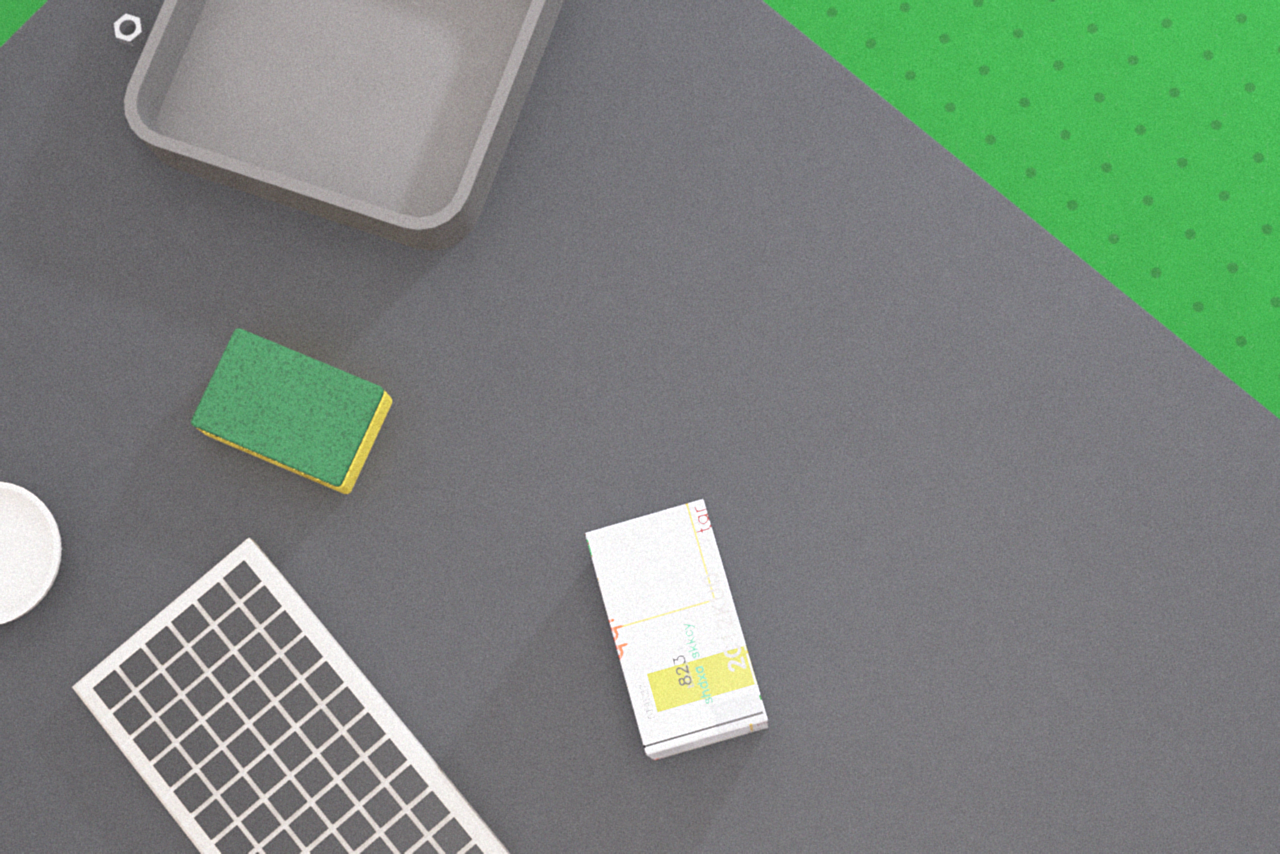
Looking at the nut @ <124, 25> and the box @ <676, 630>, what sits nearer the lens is the box.
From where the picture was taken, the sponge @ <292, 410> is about 1086 millimetres away.
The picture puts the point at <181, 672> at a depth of 1071 millimetres.
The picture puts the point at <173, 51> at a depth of 1152 millimetres.
